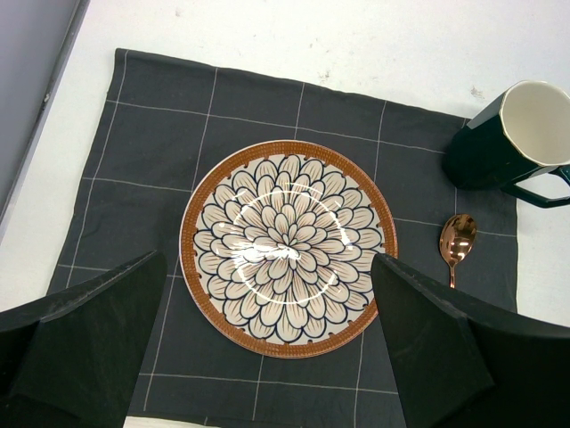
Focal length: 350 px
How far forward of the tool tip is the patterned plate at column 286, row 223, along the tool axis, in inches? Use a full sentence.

In the pointing direction, the distance still to close between the jaws and the patterned plate at column 286, row 223 is 5.5 inches.

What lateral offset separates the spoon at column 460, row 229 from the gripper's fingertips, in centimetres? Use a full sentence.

The TCP must translate sideways to align with the spoon at column 460, row 229, by 19.1 centimetres right.

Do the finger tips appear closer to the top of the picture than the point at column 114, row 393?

Yes.

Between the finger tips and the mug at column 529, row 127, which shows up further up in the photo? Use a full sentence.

In the photo, the mug at column 529, row 127 appears further up.

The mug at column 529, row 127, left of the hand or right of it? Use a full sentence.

The lateral correction needed for the mug at column 529, row 127 is to the right.

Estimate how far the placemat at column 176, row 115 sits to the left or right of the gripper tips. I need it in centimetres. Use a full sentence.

The left-right offset of the placemat at column 176, row 115 with respect to the end effector is 10.9 centimetres left.

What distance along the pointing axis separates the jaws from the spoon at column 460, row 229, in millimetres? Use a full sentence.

In the pointing direction, the distance still to close between the jaws and the spoon at column 460, row 229 is 141 millimetres.

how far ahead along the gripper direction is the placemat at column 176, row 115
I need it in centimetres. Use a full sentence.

The approach depth from the fingertips to the placemat at column 176, row 115 is about 24.2 centimetres.

